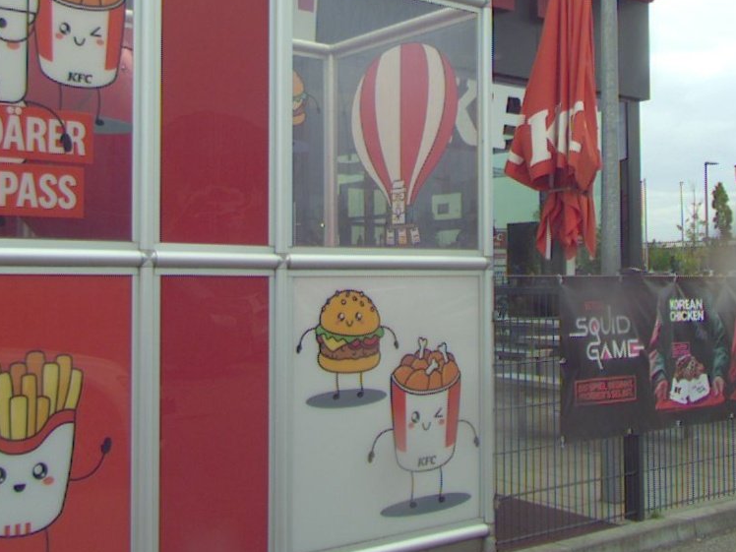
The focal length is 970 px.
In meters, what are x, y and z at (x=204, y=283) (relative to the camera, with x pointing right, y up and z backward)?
(-0.64, -0.03, -3.70)

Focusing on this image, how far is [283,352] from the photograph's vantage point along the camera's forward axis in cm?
394

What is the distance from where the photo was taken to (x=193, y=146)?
3681 millimetres

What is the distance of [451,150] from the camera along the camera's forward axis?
459 centimetres

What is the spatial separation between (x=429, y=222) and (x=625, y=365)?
142 centimetres

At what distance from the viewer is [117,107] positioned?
12.0ft

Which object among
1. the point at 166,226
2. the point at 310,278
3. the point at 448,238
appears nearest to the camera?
the point at 166,226

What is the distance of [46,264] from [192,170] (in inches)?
27.4

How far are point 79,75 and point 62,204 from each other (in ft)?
1.50

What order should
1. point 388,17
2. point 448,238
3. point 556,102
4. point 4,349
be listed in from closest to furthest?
point 4,349, point 448,238, point 388,17, point 556,102

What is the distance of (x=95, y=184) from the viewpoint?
12.0ft

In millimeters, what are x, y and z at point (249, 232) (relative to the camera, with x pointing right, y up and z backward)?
(-478, 166, -3829)

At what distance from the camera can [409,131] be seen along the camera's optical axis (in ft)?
16.3

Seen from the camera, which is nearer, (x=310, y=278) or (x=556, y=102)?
(x=310, y=278)

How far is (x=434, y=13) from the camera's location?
481 cm

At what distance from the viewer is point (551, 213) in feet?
30.6

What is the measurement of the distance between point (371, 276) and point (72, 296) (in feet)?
4.51

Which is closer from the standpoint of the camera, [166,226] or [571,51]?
[166,226]

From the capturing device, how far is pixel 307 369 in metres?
4.00

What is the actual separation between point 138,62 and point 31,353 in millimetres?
1080

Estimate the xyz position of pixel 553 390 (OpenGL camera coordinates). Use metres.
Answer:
(0.90, -0.54, -4.92)

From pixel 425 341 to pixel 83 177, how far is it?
1.70 m

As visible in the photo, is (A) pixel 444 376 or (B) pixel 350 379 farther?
(A) pixel 444 376
